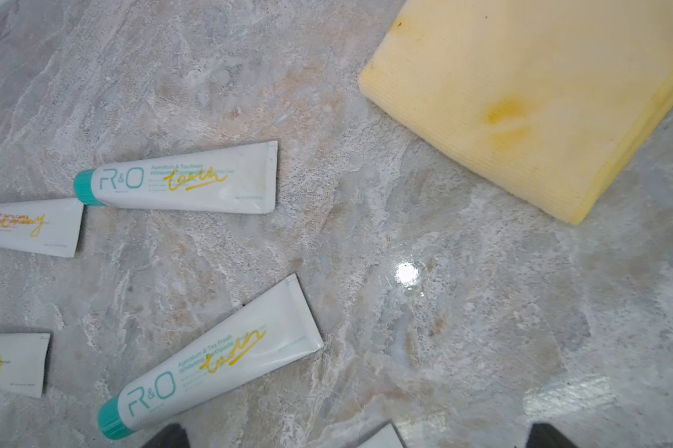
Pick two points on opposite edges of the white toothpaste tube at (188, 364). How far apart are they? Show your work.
Actual size ≈ 15.0 cm
Edge pixels: (107, 401), (309, 310)
Size in pixels = sqrt((309 - 107)^2 + (401 - 310)^2) = 222 px
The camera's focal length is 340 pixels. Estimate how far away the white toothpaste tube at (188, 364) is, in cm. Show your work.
Distance = focal length * actual size / size in pixels = 340 * 15.0 / 222 = 23.0 cm
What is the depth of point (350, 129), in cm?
24.4
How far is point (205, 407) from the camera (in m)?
0.25
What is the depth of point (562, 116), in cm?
18.7
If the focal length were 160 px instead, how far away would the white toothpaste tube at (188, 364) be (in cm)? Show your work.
Distance = focal length * actual size / size in pixels = 160 * 15.0 / 222 = 10.8 cm
